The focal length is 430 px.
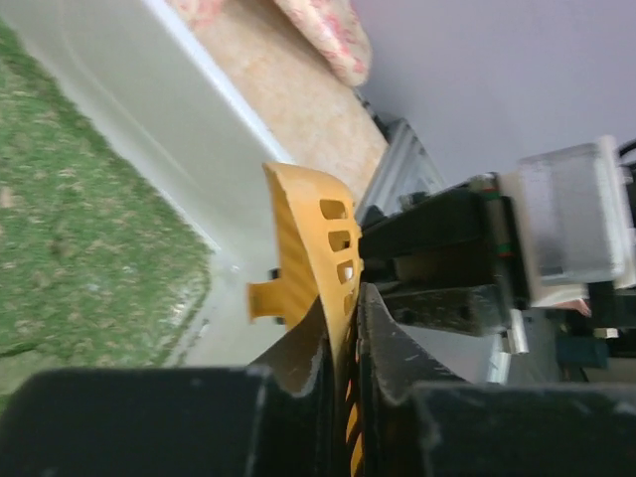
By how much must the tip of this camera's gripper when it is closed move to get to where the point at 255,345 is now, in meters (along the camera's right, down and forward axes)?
(-0.081, 0.103, 0.351)

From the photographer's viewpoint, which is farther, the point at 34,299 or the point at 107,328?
the point at 107,328

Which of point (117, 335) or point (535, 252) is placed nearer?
point (535, 252)

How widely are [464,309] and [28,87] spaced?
380 millimetres

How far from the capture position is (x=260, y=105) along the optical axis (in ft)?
1.82

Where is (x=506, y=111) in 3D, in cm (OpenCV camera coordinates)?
(32.2, -21.7, 71.1)

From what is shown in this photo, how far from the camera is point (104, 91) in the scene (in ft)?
1.25

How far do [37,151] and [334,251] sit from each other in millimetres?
335

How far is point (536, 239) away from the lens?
0.13 metres

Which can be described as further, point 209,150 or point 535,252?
point 209,150

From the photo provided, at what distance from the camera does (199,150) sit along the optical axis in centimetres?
38.8

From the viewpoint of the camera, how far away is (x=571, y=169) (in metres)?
0.12

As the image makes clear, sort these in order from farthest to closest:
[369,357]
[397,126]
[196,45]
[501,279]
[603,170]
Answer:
1. [397,126]
2. [196,45]
3. [501,279]
4. [603,170]
5. [369,357]

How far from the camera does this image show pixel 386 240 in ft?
0.69

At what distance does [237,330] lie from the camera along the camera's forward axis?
19.07 inches

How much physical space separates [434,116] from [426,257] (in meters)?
0.64

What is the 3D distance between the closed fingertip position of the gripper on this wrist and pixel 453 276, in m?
0.07

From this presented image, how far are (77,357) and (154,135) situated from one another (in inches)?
7.88

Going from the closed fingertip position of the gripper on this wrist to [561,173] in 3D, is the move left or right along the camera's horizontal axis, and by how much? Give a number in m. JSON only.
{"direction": "right", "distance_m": 0.064}

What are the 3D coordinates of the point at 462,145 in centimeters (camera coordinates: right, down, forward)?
(27.4, -17.6, 79.6)

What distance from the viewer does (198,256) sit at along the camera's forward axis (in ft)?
1.51

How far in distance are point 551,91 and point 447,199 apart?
23.84 inches

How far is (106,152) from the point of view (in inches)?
15.88

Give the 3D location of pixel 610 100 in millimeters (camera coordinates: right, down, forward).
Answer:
(452, -213, 627)

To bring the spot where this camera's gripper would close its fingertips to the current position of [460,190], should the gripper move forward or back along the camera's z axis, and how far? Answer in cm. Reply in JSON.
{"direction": "forward", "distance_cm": 3.4}

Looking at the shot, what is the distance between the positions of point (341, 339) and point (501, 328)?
0.11 metres

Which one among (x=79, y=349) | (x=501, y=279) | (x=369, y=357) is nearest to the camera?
(x=369, y=357)
